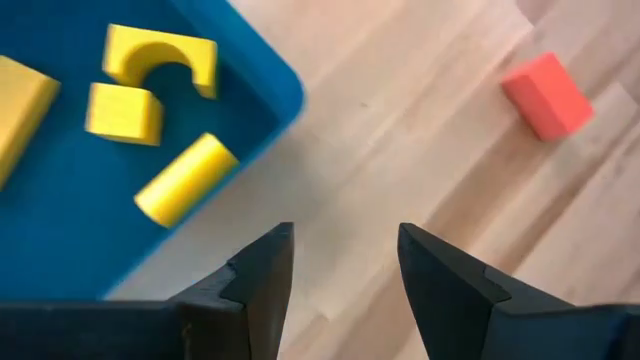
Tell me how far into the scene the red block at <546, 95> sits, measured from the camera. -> 245 millimeters
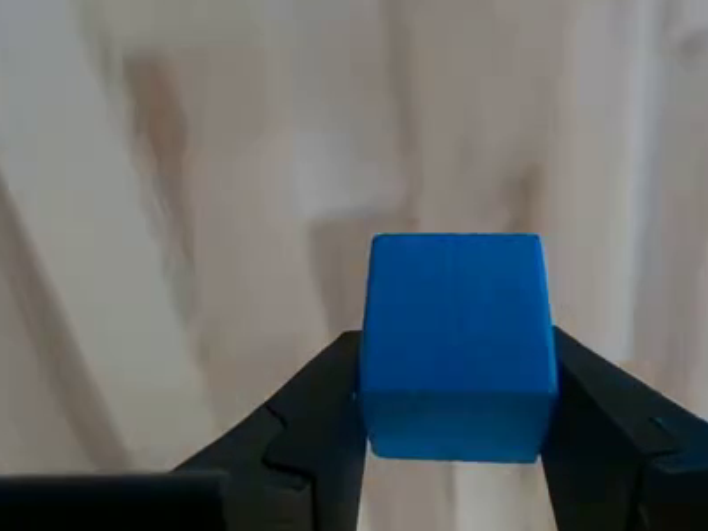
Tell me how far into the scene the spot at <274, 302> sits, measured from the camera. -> 220 millimeters
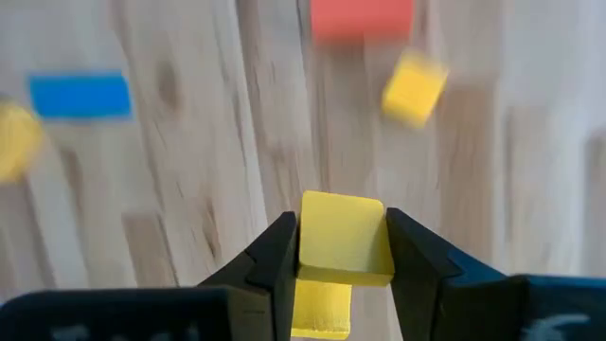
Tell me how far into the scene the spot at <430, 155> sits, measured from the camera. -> 218 millimeters
